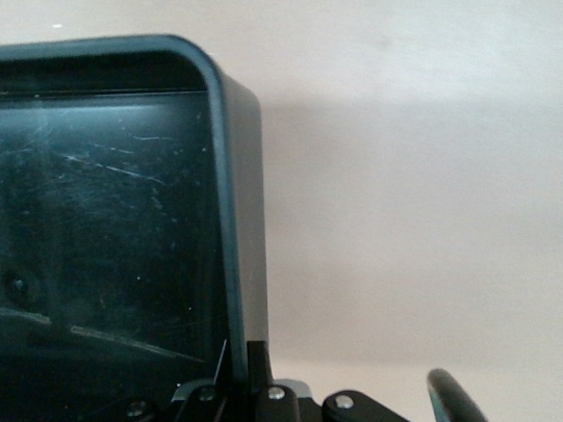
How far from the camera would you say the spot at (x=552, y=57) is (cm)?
33.3 cm

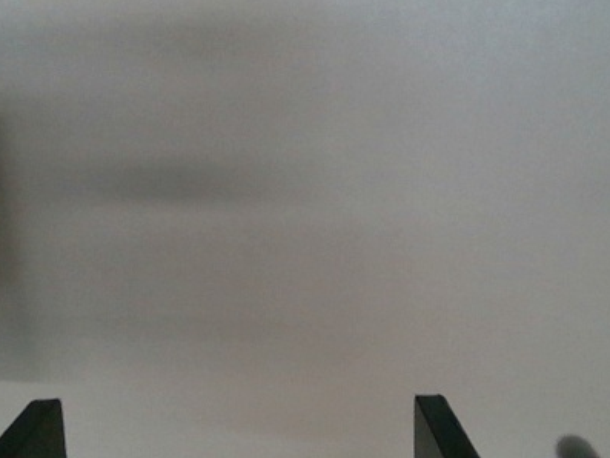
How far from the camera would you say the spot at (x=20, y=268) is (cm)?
50.2 cm

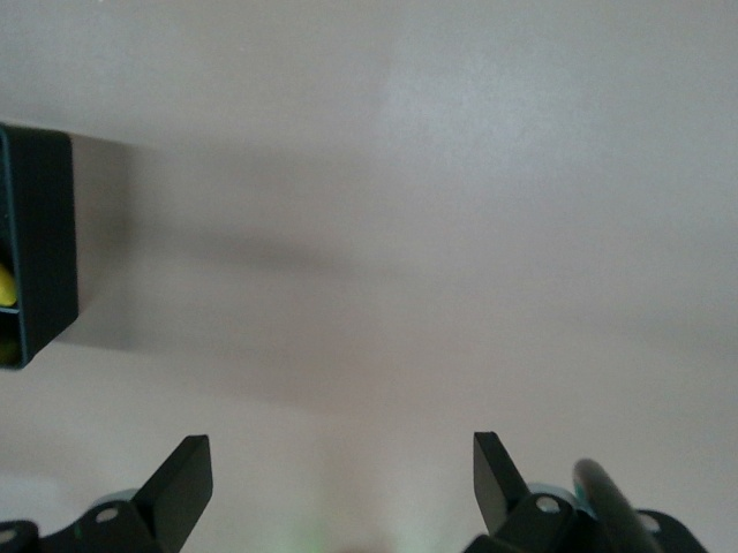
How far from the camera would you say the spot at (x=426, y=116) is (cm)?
47.1 cm

